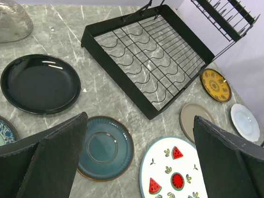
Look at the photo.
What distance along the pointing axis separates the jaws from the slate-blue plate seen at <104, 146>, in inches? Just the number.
3.7
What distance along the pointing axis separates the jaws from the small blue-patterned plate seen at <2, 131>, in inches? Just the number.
3.0
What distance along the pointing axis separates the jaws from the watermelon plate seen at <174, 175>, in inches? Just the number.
2.3
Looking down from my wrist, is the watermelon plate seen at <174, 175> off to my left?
no
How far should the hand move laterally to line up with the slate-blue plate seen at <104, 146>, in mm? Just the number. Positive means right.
-90
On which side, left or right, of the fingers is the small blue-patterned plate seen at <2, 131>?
left
